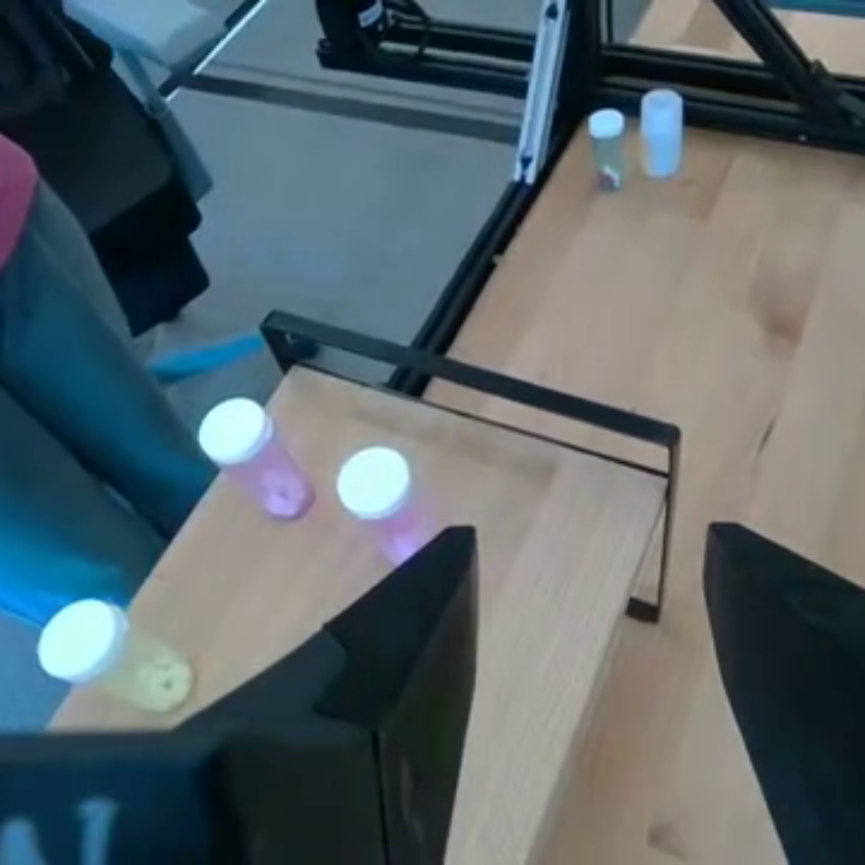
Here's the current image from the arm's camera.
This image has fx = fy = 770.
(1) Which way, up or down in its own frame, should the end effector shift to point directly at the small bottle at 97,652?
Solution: Down.
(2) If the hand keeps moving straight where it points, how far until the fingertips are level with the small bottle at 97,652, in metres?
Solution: Around 0.12 metres.
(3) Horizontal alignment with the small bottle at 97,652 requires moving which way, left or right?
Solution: Left.
